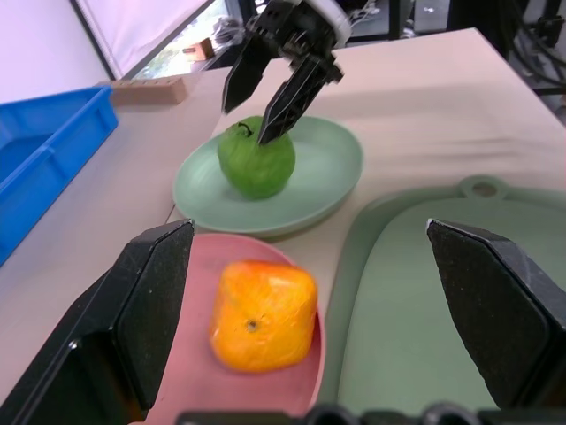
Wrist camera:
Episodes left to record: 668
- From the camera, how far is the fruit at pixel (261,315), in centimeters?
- The fruit at pixel (261,315) sits about 18.8 centimeters away.
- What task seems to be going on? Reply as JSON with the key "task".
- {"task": "handling fruit on plates"}
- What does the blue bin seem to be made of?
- The blue bin seems to be made of plastic.
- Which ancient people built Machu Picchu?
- Machu Picchu was built by the Inca.
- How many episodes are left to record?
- 668 episodes
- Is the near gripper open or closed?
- Wide open
